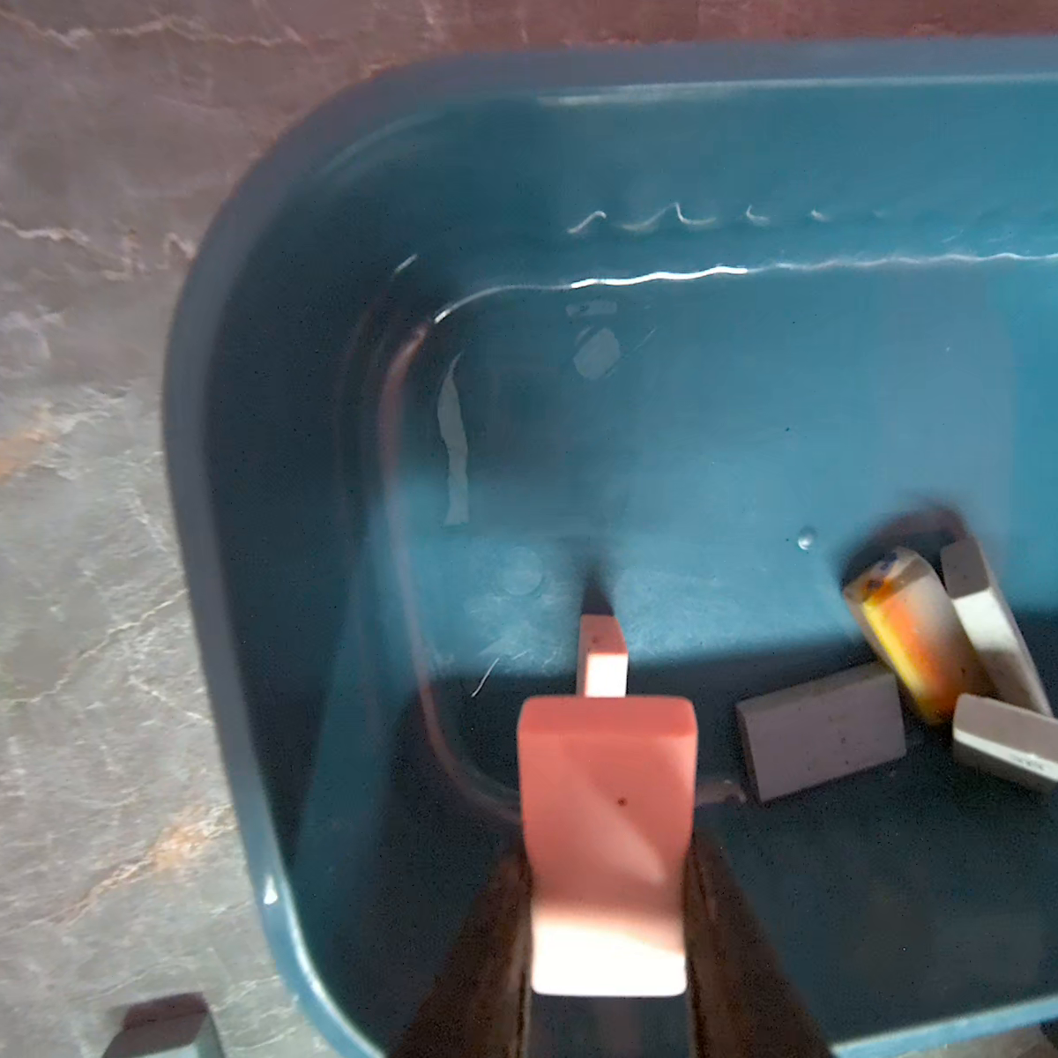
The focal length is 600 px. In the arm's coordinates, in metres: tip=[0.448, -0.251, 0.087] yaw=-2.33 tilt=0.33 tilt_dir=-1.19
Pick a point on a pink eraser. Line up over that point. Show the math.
Pink eraser: at (606, 806)
Spot straight below the gripper: (608, 861)
Error right in the image ≈ -0.002 m
Error up in the image ≈ 0.015 m
Image right, in the arm's axes = (cos(yaw), sin(yaw)) = (cos(-2.33), sin(-2.33)) = (-0.688, -0.725)
Image up, in the arm's axes = (-sin(yaw), cos(yaw)) = (0.725, -0.688)
Move = error right * image right + error up * image up = -0.002 * (-0.688, -0.725) + 0.015 * (0.725, -0.688) = (0.012, -0.009) m
Target = tip + move = (0.448, -0.251) + (0.012, -0.009) = (0.460, -0.260) m
Distance to move = sqrt(0.012^2 + (-0.009)^2) = 0.015 m
Lined up to begin with (within 0.02 m)? 0.015 < 0.02, so yes
